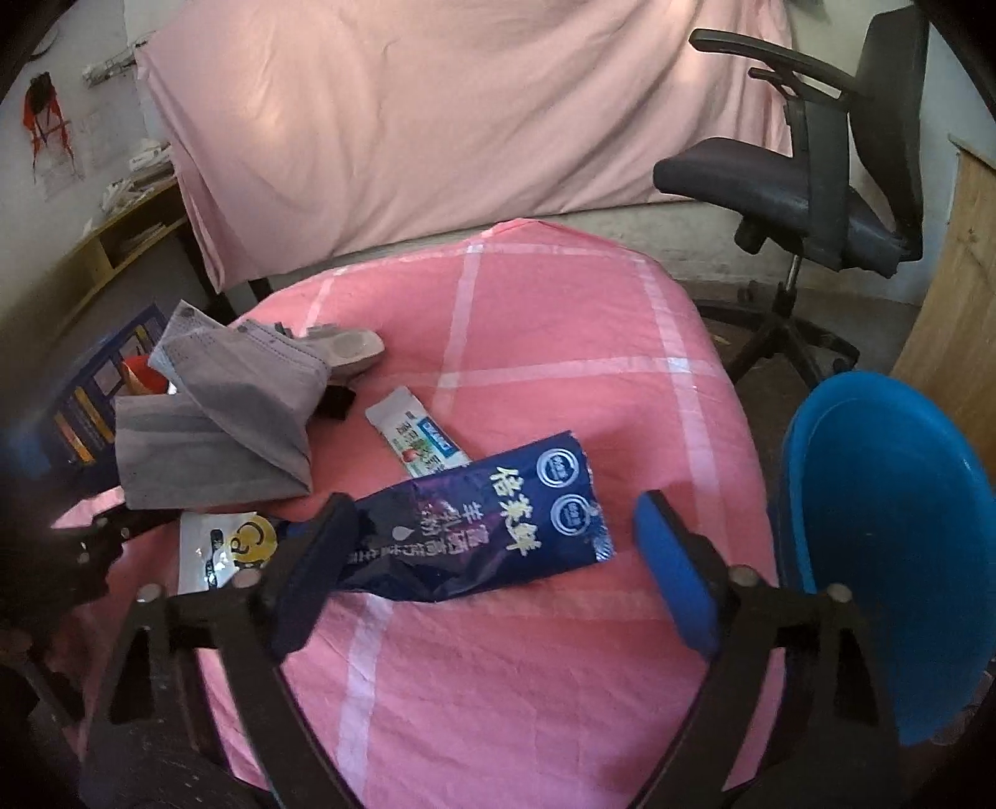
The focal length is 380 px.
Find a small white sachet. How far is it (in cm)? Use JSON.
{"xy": [417, 435], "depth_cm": 15.4}
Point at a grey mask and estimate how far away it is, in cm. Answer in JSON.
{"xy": [230, 424], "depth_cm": 11.8}
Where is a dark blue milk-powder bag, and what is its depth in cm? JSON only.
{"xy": [491, 529], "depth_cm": 10.6}
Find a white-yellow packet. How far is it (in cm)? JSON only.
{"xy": [218, 548], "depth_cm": 10.1}
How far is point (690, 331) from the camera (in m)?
0.168
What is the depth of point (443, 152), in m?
0.875
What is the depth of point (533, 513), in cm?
10.6
